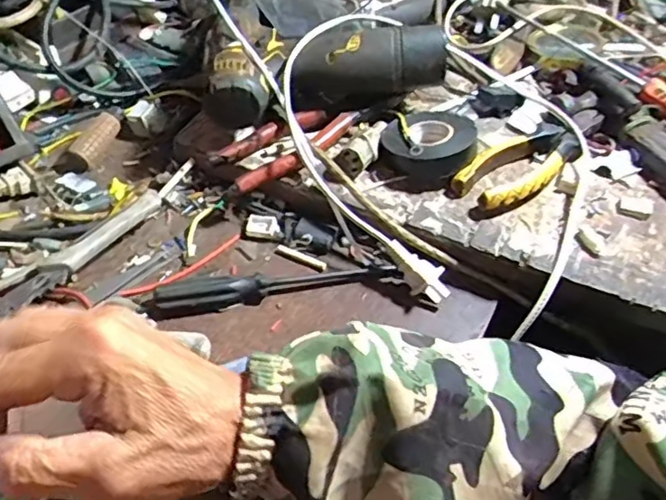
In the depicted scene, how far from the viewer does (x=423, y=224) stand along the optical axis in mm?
451

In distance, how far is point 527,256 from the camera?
0.432 metres

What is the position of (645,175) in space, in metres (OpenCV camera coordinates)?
(0.257, -0.061, 0.500)

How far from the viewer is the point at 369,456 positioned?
28.3 centimetres

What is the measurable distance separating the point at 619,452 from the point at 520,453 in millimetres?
60

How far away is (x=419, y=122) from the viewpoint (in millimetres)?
504

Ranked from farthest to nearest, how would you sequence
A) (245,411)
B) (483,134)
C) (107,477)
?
(483,134) > (245,411) > (107,477)

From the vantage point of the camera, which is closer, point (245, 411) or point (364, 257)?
point (245, 411)

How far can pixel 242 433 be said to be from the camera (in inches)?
10.56

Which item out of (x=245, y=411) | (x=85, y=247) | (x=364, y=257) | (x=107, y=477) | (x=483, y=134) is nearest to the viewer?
(x=107, y=477)

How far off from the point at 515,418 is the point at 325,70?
0.303m

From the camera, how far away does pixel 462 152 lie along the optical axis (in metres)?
0.467

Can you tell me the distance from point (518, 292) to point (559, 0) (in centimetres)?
37.8

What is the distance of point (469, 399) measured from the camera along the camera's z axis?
30.1 centimetres

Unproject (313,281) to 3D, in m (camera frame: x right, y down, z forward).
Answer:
(-0.014, 0.023, 0.441)

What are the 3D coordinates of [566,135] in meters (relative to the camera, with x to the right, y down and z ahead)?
(0.192, -0.094, 0.501)

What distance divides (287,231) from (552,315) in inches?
8.15

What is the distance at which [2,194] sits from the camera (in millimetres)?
467

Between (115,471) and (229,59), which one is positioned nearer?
(115,471)

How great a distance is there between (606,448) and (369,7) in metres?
0.451

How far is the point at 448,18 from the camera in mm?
669

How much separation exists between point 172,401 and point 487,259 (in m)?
0.263
